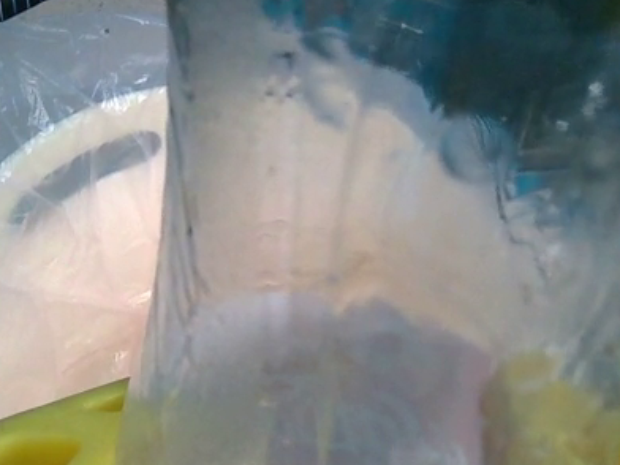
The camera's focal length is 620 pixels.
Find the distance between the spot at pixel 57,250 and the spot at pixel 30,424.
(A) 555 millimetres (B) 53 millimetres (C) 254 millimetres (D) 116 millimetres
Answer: C
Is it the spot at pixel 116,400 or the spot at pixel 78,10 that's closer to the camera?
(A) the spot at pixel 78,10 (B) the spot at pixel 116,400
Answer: B
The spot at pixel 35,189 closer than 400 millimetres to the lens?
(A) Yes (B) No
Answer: A
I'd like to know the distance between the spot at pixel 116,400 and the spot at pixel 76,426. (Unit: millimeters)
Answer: 8 millimetres
